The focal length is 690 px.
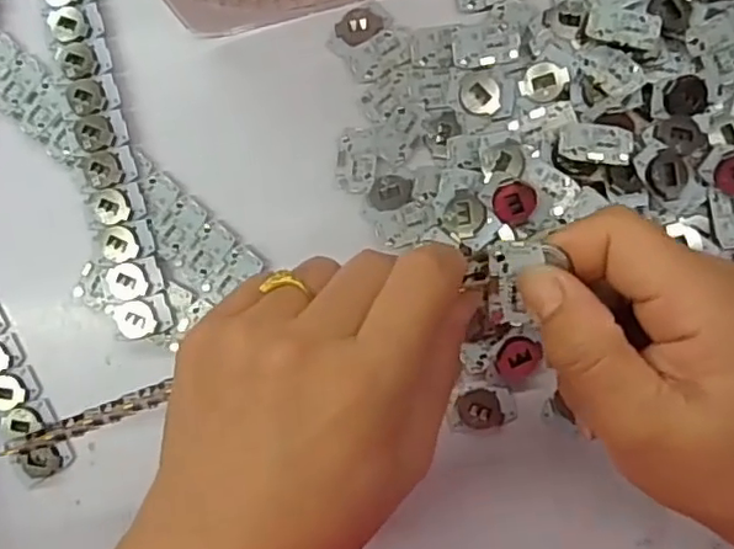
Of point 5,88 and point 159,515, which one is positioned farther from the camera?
point 5,88

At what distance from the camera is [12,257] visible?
0.333 metres

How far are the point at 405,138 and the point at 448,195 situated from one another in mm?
36

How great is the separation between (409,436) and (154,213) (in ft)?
0.578

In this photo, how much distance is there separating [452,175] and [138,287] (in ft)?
0.504

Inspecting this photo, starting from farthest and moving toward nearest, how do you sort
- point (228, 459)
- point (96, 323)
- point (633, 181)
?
point (96, 323) → point (633, 181) → point (228, 459)

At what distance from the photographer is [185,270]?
12.66 inches

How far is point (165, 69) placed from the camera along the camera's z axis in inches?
13.07

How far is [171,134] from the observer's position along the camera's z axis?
330mm

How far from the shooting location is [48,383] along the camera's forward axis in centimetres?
33.2

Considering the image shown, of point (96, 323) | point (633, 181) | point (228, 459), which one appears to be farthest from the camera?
point (96, 323)

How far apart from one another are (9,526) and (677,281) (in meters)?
0.317

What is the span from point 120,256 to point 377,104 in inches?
5.51

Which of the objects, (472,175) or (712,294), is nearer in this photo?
(712,294)

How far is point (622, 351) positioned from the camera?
215mm

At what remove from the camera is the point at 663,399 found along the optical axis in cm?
21.1

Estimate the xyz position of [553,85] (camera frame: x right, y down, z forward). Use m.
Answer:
(0.081, -0.083, 0.305)

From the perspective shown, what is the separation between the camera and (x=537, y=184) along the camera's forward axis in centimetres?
30.2

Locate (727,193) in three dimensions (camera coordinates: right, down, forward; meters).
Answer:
(0.155, -0.035, 0.306)

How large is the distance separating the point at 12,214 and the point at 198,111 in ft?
0.346

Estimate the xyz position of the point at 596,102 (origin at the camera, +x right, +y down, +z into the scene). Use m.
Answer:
(0.099, -0.075, 0.305)

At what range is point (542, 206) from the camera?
30.2 centimetres
